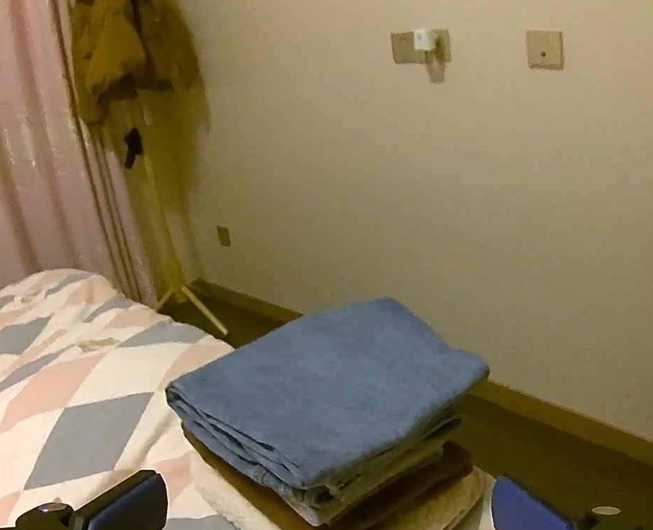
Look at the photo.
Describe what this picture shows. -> A stack of folded clothes with a blue item on top sits in front of a robot's gripper, in a bedroom with a checked bed cover, a coat stand and a plain wall.
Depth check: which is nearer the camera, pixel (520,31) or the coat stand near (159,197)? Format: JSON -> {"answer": "pixel (520,31)"}
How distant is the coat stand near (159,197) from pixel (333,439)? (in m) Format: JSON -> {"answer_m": 1.90}
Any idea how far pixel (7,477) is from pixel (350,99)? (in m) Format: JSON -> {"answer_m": 1.33}
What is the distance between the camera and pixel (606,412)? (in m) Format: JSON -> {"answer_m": 1.28}
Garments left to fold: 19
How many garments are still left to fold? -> There are 19 garments left to fold.
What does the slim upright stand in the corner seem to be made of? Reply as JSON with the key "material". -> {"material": "wood"}
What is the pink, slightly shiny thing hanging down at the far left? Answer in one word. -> Curtain
